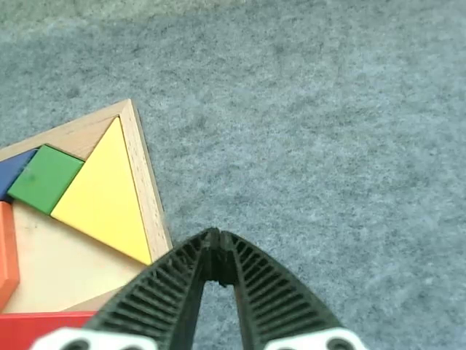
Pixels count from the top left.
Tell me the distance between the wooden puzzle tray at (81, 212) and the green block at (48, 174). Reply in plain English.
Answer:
The actual distance between the wooden puzzle tray at (81, 212) and the green block at (48, 174) is close to 3.5 cm.
